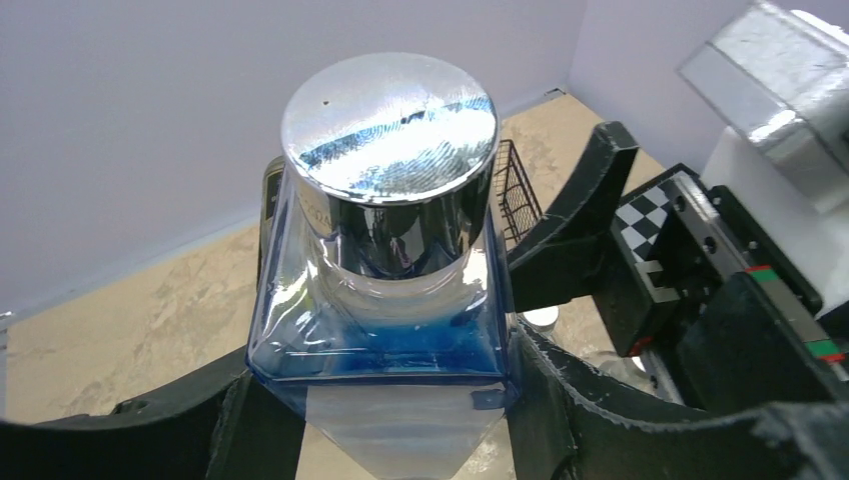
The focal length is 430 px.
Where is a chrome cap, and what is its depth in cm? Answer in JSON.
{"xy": [390, 127], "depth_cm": 6.0}
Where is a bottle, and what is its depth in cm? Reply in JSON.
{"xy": [384, 317], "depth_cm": 7.9}
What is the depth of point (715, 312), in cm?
12.9
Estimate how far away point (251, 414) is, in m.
0.088
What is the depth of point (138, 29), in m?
0.509
